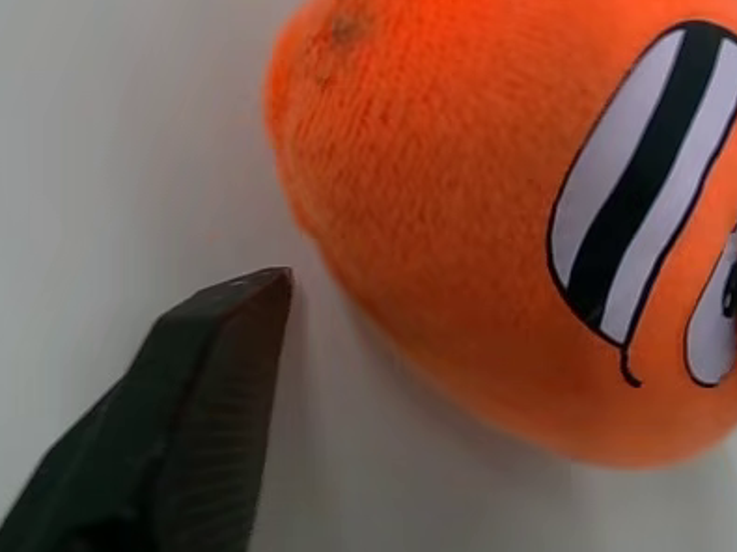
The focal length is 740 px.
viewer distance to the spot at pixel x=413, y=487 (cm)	11.2
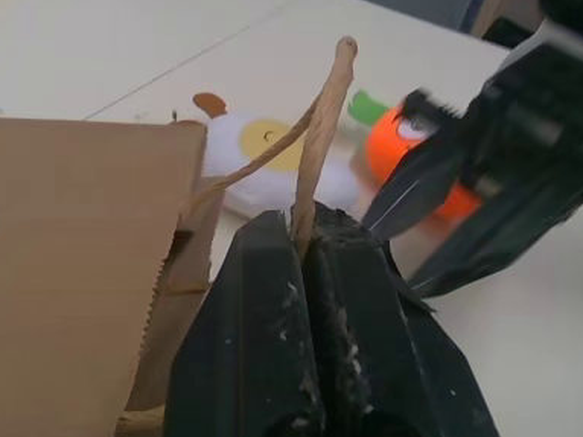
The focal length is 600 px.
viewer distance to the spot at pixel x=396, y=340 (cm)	6.4
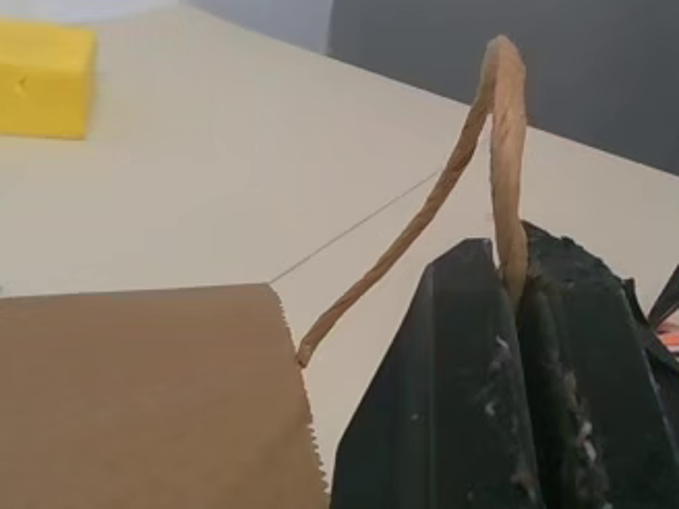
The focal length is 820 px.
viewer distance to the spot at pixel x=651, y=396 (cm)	6.2
